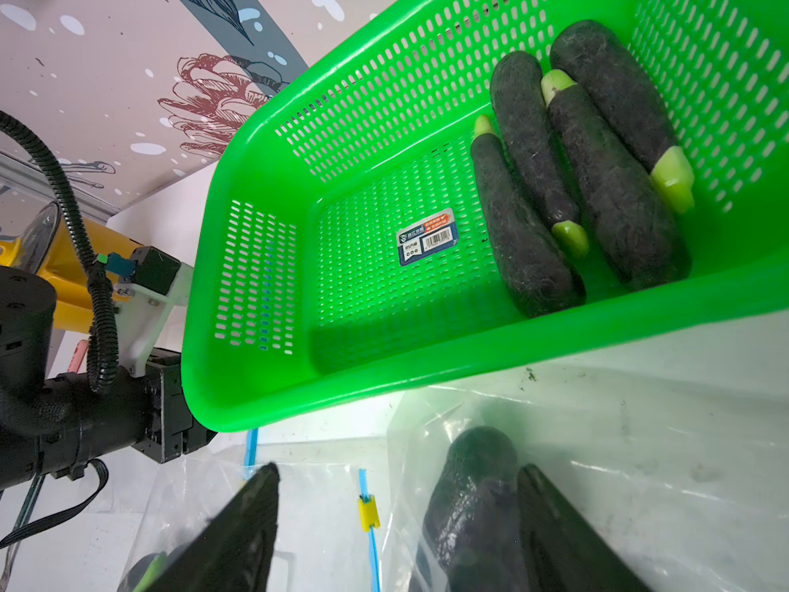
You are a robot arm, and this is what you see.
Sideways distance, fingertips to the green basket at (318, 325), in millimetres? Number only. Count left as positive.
+78

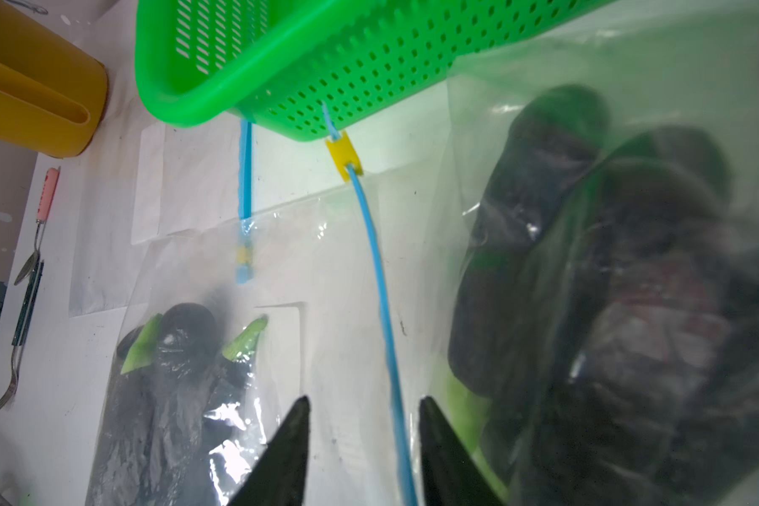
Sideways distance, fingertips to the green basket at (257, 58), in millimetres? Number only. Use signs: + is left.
+44

